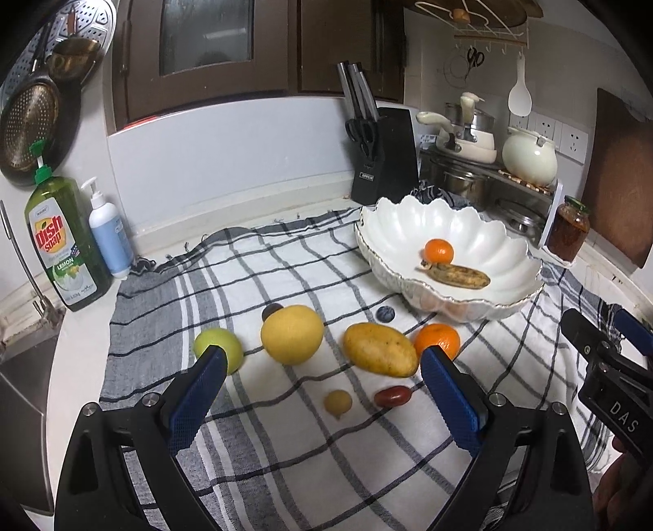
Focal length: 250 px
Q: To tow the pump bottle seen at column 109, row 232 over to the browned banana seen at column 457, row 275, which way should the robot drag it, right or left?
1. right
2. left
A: 1. right
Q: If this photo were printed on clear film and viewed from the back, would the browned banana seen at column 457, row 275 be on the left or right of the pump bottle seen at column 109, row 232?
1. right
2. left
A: 2. left
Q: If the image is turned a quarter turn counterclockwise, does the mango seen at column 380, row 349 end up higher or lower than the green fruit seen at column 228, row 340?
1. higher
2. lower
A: 1. higher
